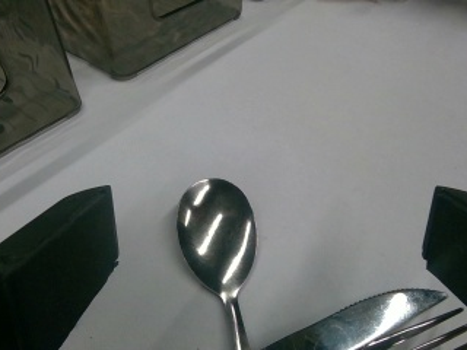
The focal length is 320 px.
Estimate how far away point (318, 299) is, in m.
0.134
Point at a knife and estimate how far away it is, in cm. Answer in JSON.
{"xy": [342, 331], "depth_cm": 12.2}
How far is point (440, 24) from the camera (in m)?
0.334
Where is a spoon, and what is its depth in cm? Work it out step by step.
Pixel: (216, 226)
Edge pixels: (188, 264), (251, 264)
Apparent size = 251 − 188 = 63 px
True size ≈ 2.7 cm
Distance from the camera = focal length × true size ÷ apparent size = 320 × 2.7 ÷ 63 = 13.7 cm
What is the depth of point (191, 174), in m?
0.171
